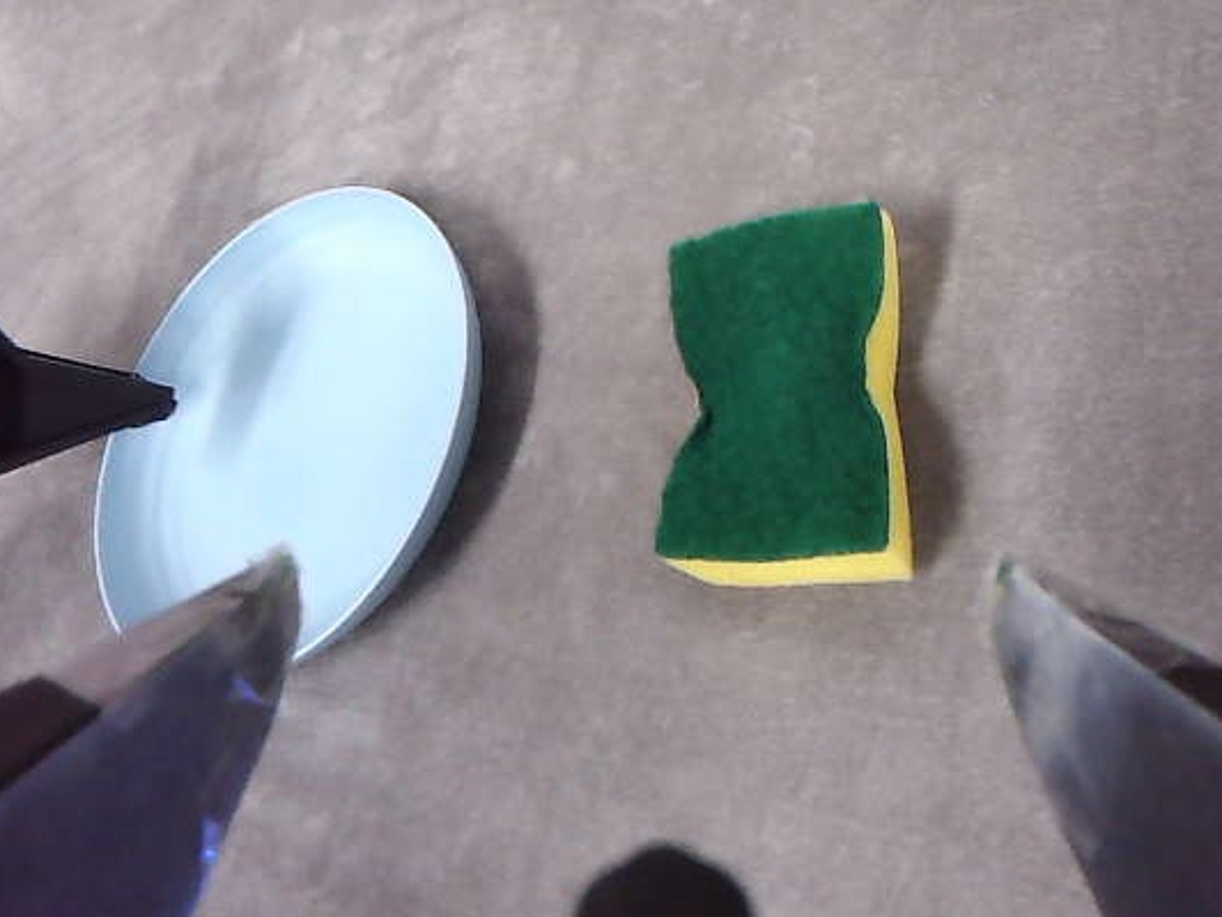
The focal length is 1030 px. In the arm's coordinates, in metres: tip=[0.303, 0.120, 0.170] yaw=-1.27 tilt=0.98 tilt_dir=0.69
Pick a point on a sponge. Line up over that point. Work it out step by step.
Sponge: at (784, 488)
Where the gripper would land: (954, 762)
Gap right in the picture ≈ -0.025 m
Gap up in the picture ≈ 0.062 m
Picture right, in the arm's axes = (cos(yaw), sin(yaw)) = (cos(-1.27), sin(-1.27)) = (0.296, -0.955)
Picture up, in the arm's axes = (-sin(yaw), cos(yaw)) = (0.955, 0.296)
Move = gap right · picture right + gap up · picture up = -0.025 · (0.296, -0.955) + 0.062 · (0.955, 0.296) = (0.052, 0.042) m
New position = tip + move = (0.303, 0.120) + (0.052, 0.042) = (0.355, 0.162) m
Distance to move = √(0.052² + 0.042²) = 0.067 m
Lined up already (within 0.02 m)? 0.067 ≥ 0.02, so no
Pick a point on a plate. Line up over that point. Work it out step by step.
Plate: at (320, 350)
Where the gripper would land: (954, 762)
Gap right in the picture ≈ -0.229 m
Gap up in the picture ≈ 0.173 m
Picture right, in the arm's axes = (cos(yaw), sin(yaw)) = (cos(-1.27), sin(-1.27)) = (0.296, -0.955)
Picture up, in the arm's axes = (-sin(yaw), cos(yaw)) = (0.955, 0.296)
Move = gap right · picture right + gap up · picture up = -0.229 · (0.296, -0.955) + 0.173 · (0.955, 0.296) = (0.097, 0.270) m
New position = tip + move = (0.303, 0.120) + (0.097, 0.270) = (0.400, 0.390) m
Distance to move = √(0.097² + 0.270²) = 0.287 m
Lined up already (within 0.02 m)? 0.287 ≥ 0.02, so no
